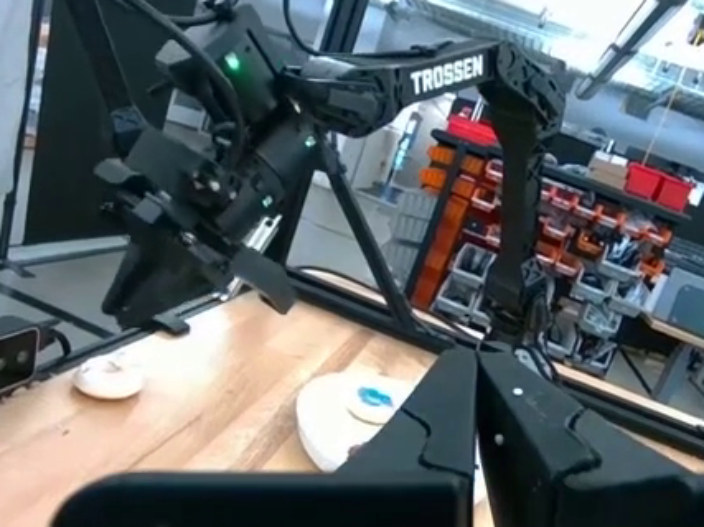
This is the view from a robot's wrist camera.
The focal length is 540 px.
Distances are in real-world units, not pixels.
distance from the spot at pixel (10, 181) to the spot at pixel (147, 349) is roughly 2336 millimeters
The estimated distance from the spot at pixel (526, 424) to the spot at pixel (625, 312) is 2206 millimeters.
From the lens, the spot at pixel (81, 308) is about 2319 millimeters away.
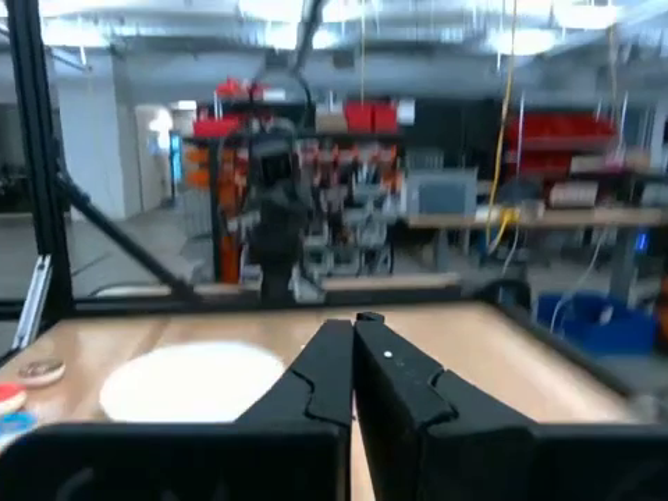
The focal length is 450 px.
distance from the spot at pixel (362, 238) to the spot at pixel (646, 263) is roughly 2166 millimeters
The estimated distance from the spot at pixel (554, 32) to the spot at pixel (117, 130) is 4436 millimeters.
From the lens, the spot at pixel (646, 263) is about 3174 millimeters away.
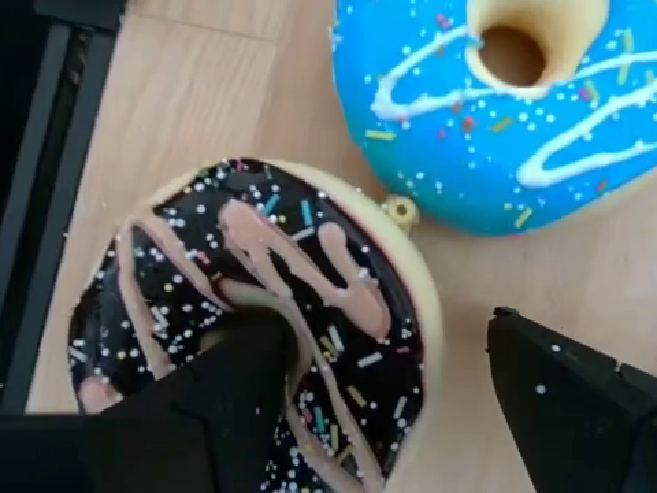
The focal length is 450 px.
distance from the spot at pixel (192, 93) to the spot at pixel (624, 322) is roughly 126 millimeters
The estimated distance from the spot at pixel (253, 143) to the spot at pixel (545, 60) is 72 millimeters.
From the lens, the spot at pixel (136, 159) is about 119 millimeters away.
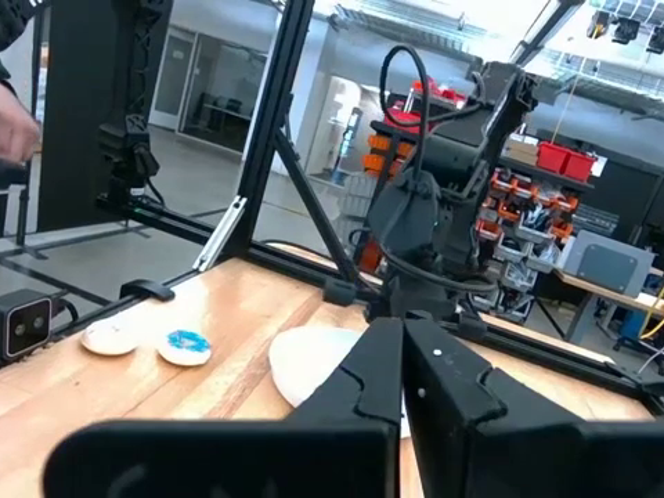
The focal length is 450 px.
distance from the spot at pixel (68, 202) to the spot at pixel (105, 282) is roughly 666 millimeters
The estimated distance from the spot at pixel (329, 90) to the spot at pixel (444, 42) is 1270 millimeters.
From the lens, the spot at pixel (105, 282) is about 2317 millimeters away.
